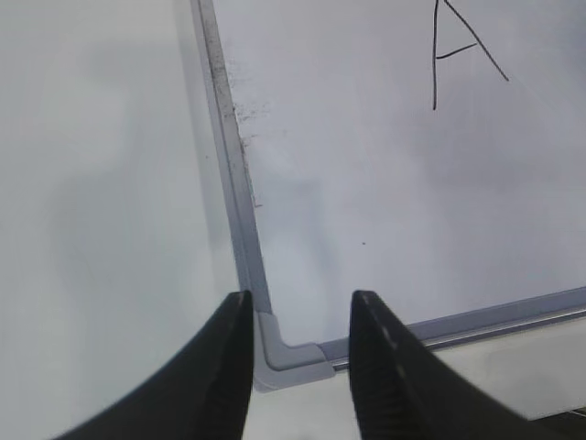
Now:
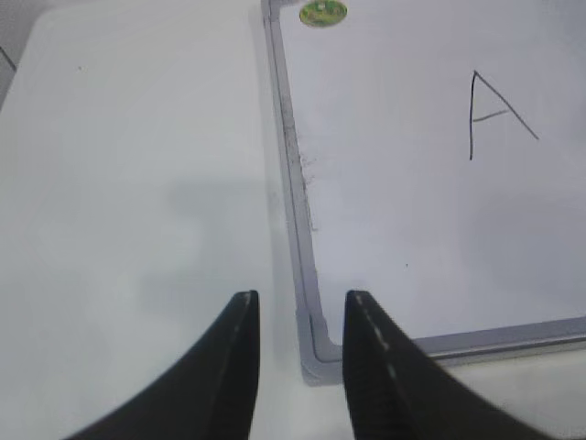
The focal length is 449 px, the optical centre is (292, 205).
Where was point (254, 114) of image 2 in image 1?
[172, 45]
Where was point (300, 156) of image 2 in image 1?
[235, 108]
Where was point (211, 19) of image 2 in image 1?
out of view
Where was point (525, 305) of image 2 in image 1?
[487, 288]
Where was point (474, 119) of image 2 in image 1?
[438, 56]
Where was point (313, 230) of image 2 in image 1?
[256, 207]
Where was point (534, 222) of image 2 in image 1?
[499, 188]
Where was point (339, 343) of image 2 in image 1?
[294, 344]
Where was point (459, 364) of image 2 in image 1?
hidden
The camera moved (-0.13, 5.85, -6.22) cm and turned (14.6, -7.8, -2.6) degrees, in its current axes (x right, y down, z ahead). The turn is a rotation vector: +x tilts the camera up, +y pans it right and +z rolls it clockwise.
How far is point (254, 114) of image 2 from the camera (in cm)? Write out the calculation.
In image 1: (172, 45)
Lens distortion: small
With the camera's turn undone = (172, 45) rotated by (-14.6, 7.8, 2.6) degrees = (245, 165)
Parallax in y = 165 - 114 = 51 px
Pixels from centre = 165 - 205 = -40 px
Depth = (focal length * move down - pixels from centre * move ahead) / parallax = (449 * 5.85 - (-40) * (-6.22)) / 51 = (2626.65 - 248.8) / 51 = 2377.85 / 51 = 46.6 cm
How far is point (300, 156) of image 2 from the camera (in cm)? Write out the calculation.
In image 1: (235, 108)
Lens distortion: small
With the camera's turn undone = (235, 108) rotated by (-14.6, 7.8, 2.6) degrees = (299, 223)
Parallax in y = 223 - 156 = 67 px
Pixels from centre = 223 - 205 = 18 px
Depth = (focal length * move down - pixels from centre * move ahead) / parallax = (449 * 5.85 - 18 * (-6.22)) / 67 = (2626.65 - (-111.96)) / 67 = 2738.61 / 67 = 40.9 cm
